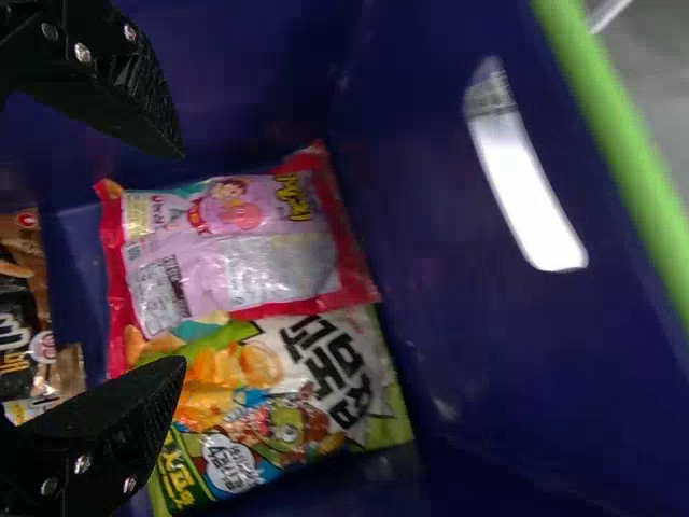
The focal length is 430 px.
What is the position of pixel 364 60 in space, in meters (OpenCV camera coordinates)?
(0.011, -0.148, 0.320)

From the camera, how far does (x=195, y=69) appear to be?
29.7 cm

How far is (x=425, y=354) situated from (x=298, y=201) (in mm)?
179

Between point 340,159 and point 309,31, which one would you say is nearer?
point 309,31

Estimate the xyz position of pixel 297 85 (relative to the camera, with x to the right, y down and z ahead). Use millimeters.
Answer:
(-43, -143, 355)

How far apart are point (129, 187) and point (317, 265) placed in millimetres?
203

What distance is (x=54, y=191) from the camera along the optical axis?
0.376 metres

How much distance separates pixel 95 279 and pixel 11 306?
73 mm

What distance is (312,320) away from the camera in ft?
1.286

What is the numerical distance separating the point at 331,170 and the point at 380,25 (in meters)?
0.169

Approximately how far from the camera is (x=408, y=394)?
1.347ft

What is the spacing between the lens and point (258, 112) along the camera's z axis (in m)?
0.373

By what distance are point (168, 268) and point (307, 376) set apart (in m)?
0.148

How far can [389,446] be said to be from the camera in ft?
1.283

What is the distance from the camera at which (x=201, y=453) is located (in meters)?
0.348

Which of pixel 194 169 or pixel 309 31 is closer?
pixel 309 31

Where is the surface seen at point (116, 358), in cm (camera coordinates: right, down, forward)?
(-18.8, 8.3, 34.1)

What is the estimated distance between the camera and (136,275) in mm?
339

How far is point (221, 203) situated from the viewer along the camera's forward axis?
37.5 cm

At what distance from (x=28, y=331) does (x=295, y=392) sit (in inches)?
8.71
